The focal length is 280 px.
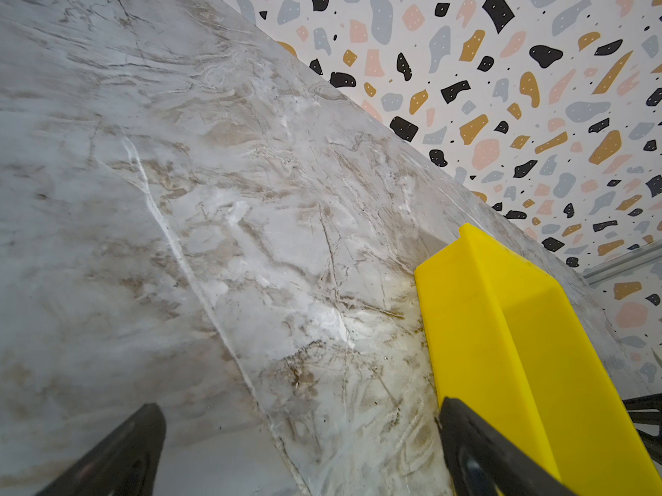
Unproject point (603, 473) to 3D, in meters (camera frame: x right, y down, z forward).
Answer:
(0.244, 0.190, 0.268)

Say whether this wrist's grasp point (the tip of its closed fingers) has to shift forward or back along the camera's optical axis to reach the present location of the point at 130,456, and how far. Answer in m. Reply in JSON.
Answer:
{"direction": "back", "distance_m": 0.024}

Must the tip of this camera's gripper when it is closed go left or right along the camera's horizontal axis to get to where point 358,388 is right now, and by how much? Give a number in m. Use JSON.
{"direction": "right", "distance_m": 0.031}

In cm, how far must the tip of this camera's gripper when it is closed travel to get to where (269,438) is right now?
8.7

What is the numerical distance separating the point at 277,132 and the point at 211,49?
127mm

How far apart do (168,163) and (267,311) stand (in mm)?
135

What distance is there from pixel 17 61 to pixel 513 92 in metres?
0.646

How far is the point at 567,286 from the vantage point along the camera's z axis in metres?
0.652

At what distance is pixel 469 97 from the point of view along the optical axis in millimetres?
532

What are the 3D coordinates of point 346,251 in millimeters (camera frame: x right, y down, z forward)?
(14, 4, 284)

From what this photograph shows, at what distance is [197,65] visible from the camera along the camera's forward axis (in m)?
0.296

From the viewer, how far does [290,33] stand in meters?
0.465

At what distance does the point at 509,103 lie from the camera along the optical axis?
0.538 metres

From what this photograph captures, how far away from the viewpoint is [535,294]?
0.365 metres

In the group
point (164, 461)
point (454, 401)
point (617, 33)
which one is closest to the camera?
point (454, 401)

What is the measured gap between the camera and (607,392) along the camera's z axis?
28.7 cm

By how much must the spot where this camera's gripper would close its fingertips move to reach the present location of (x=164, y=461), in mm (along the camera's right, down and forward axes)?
(-71, 43, 33)

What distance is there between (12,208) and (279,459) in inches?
7.87

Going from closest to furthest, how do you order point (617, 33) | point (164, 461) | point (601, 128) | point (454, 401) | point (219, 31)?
point (454, 401), point (164, 461), point (219, 31), point (617, 33), point (601, 128)

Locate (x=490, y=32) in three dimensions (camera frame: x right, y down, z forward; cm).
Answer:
(24.2, -30.7, 46.8)

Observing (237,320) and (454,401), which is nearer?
(454,401)

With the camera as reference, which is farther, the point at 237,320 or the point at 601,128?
the point at 601,128

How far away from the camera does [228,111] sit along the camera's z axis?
11.35 inches

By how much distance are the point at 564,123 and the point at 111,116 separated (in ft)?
2.285

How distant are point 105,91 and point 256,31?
0.287 m

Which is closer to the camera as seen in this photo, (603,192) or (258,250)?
(258,250)

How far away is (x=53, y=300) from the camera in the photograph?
0.423 ft
